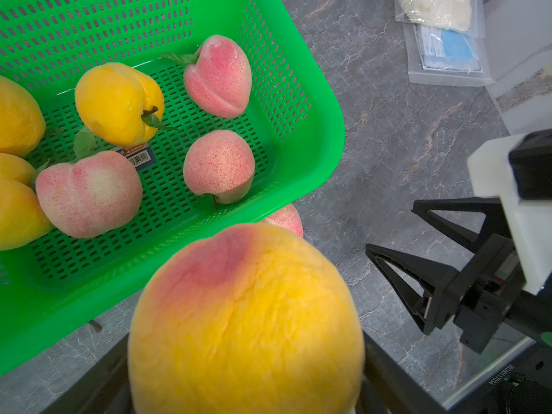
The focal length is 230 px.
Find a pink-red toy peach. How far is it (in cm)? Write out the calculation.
Location: (90, 191)
Edges: (80, 160), (101, 234)
Span in the image = √((101 − 80)² + (234 − 160)²) = 77 px
Real span ≈ 6.2 cm
Distance = focal length × real span ÷ span in the image = 230 × 6.2 ÷ 77 = 18.5 cm
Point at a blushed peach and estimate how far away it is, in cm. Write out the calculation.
Location: (217, 78)
Edges: (197, 61), (249, 96)
Span in the image = √((249 − 197)² + (96 − 61)²) = 63 px
Real span ≈ 6.3 cm
Distance = focal length × real span ÷ span in the image = 230 × 6.3 ÷ 63 = 23.0 cm
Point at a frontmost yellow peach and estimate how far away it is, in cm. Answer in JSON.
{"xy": [247, 338], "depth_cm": 6.3}
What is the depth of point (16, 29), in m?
0.208
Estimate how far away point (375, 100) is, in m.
0.350
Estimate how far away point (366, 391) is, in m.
0.078
